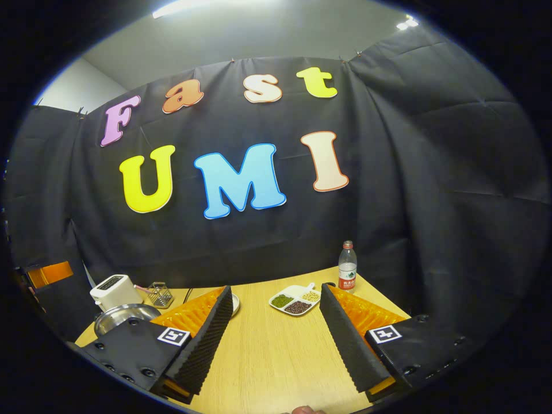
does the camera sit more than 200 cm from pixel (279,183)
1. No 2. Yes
1
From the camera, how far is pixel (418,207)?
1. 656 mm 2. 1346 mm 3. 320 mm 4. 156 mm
1
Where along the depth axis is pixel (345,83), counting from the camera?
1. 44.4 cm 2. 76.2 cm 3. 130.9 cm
2
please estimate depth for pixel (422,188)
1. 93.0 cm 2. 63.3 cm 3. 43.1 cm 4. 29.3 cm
2
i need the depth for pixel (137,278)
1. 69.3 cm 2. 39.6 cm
1
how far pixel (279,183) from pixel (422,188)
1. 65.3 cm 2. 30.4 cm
1
